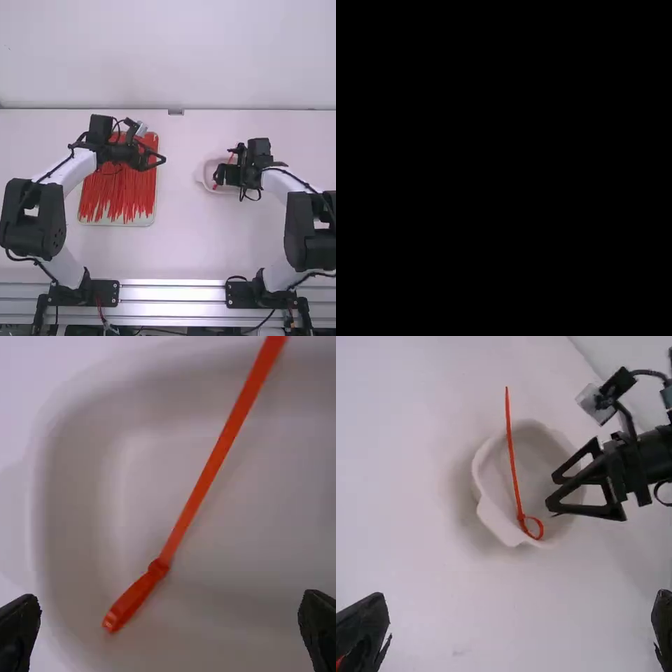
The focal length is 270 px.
- What is the forward (approach-axis) distance from the jaw tips to the white bowl @ x=482, y=501 (mm)? Tell me briefly.
- 183 mm or so.
- The white bowl @ x=482, y=501 — left of the gripper or not? Write 1 for yes and 0 for no.
- 1
